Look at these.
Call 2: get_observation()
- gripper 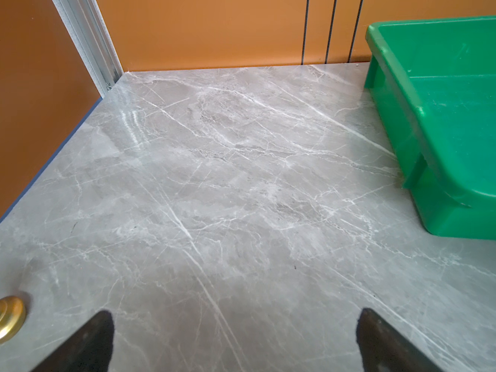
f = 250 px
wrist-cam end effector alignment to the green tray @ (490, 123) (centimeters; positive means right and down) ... +25.6, -2.3
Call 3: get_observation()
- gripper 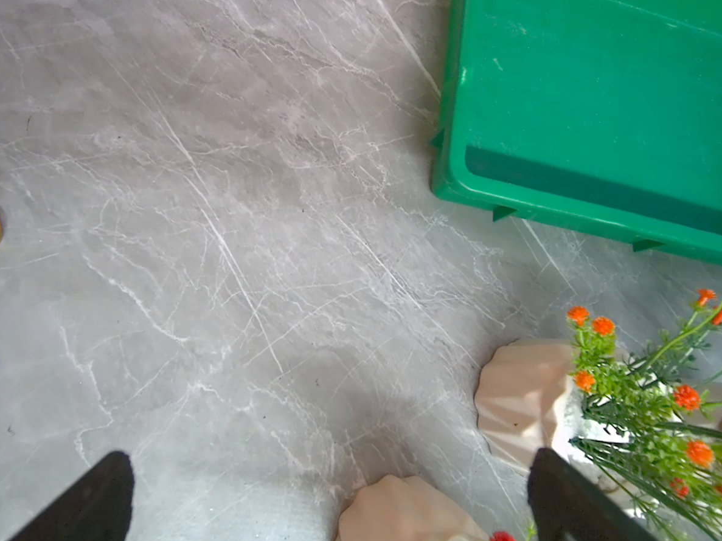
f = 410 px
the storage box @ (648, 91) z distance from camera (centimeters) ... 37.4
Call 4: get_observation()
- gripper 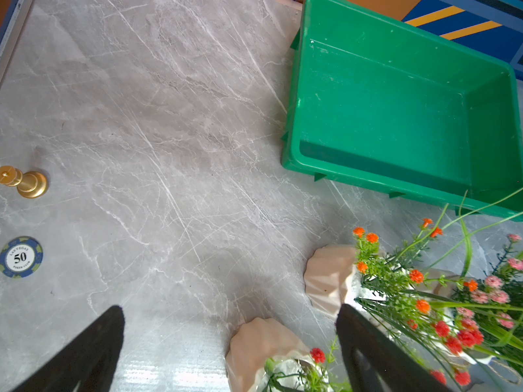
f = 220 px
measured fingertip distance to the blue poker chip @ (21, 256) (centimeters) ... 27.0
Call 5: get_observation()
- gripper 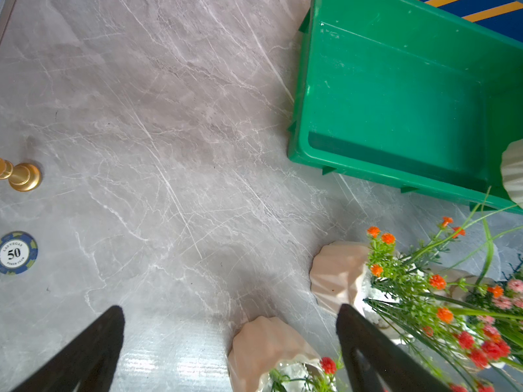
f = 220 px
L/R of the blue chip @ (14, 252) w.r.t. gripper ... left
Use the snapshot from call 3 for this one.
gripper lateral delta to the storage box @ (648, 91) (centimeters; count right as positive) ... +28.7
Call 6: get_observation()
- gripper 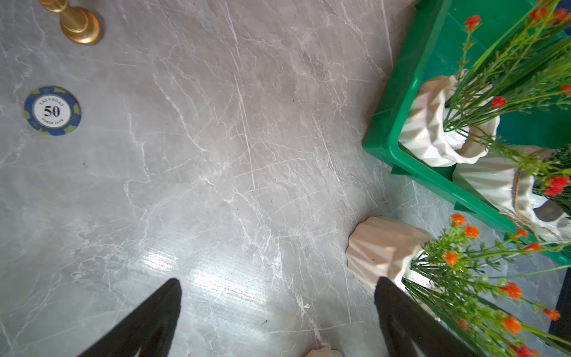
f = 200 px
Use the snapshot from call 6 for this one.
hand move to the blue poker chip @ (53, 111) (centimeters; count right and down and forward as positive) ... -20.4, -5.5, +12.2
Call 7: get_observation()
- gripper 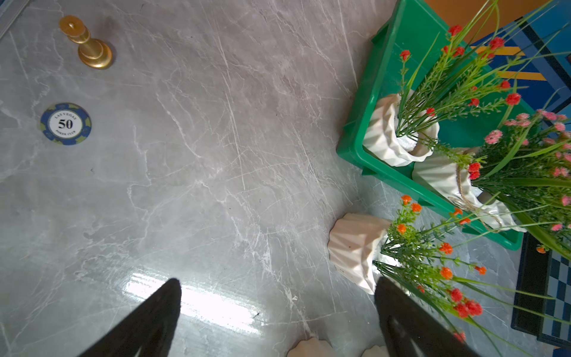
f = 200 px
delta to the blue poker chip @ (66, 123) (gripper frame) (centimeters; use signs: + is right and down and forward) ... -21.9, -4.0, +14.3
